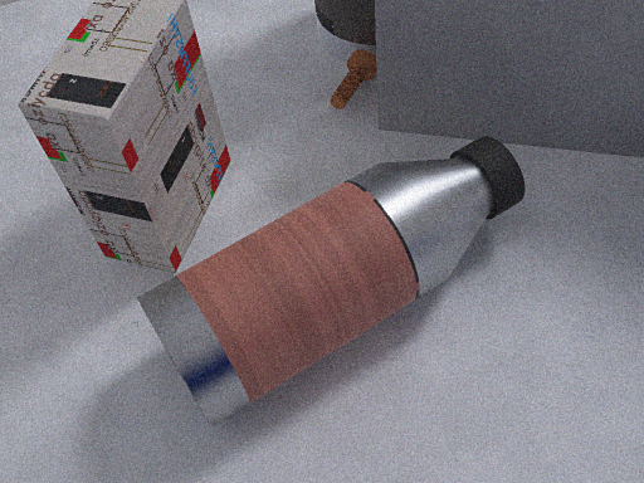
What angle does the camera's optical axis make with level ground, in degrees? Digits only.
55
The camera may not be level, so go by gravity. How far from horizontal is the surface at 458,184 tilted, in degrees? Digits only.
31
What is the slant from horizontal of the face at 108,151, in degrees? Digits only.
90
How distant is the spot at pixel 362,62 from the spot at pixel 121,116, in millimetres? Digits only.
149
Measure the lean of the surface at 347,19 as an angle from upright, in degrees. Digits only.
0
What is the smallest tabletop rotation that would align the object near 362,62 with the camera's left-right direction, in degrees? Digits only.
62
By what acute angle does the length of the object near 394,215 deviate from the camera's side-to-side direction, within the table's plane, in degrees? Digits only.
33
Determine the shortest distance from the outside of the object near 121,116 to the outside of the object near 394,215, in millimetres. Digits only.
25
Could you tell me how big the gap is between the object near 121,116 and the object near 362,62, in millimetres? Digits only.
54
